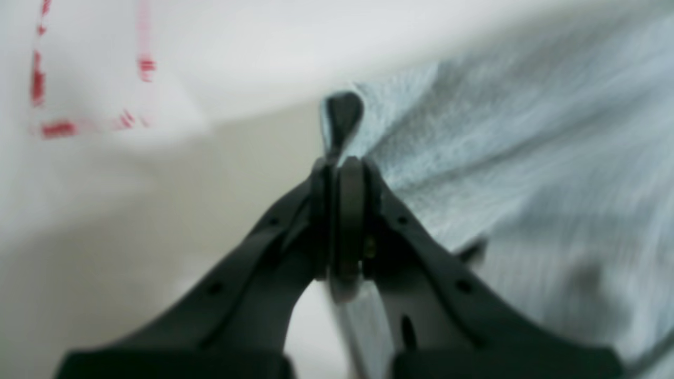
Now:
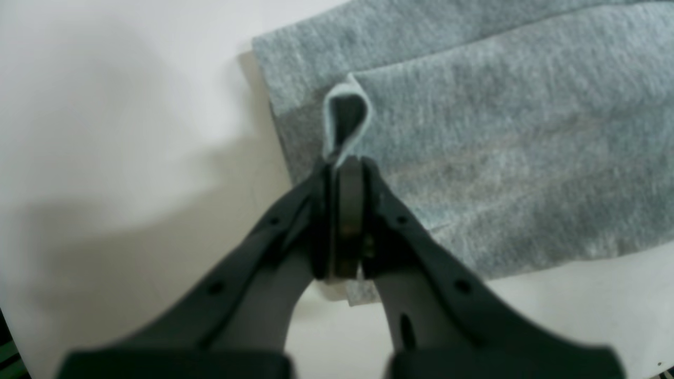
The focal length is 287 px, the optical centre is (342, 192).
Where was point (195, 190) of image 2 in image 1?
out of view
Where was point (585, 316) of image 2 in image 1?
out of view
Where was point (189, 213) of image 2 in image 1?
out of view
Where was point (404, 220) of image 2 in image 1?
on the gripper
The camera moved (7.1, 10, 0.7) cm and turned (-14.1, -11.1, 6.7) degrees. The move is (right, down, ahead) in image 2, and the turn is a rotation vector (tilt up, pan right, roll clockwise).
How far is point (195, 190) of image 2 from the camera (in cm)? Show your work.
In image 1: out of view, so can't triangulate
Estimated depth ≈ 16.5 cm
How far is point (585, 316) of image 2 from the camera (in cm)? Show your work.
In image 1: out of view, so can't triangulate
Estimated depth ≈ 16.6 cm
